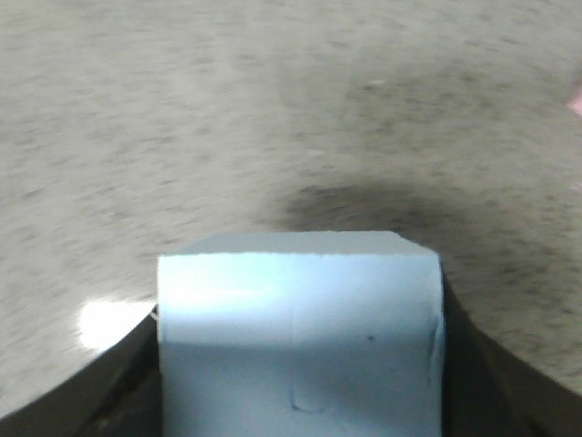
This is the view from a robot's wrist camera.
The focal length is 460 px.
The depth of the spot at pixel <198, 318> is 10 centimeters.
Measured from the camera, the spot at pixel <14, 297> is 21 centimeters away.
Judging by eye, the spot at pixel <22, 65> is 21 centimeters from the camera.
